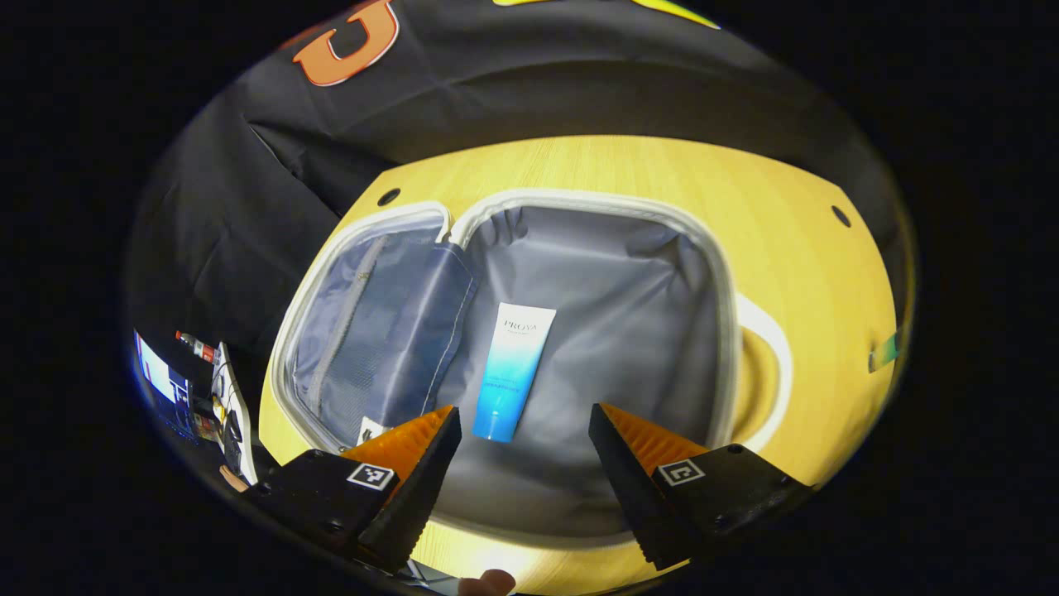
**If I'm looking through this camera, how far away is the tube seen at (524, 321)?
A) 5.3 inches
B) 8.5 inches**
B)

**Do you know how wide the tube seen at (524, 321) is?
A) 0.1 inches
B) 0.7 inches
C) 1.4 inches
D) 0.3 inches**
C)

